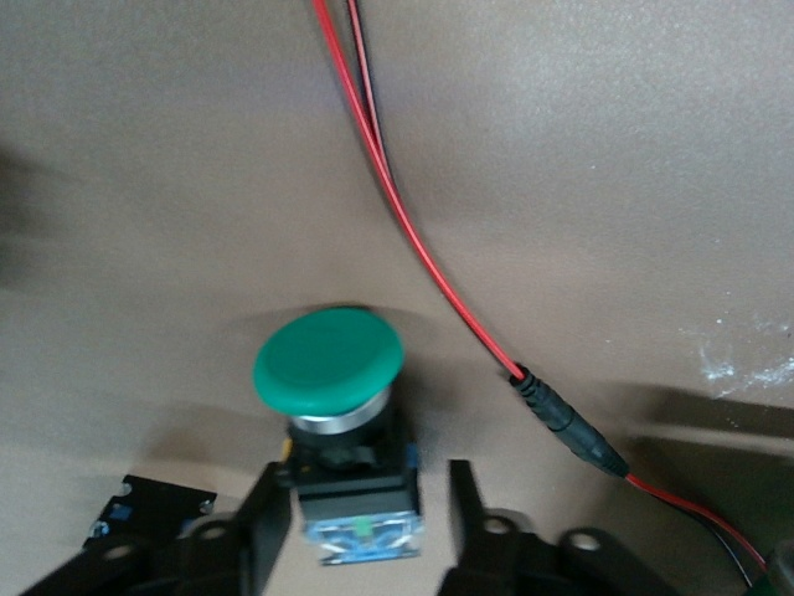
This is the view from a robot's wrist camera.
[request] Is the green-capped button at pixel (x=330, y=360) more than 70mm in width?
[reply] No
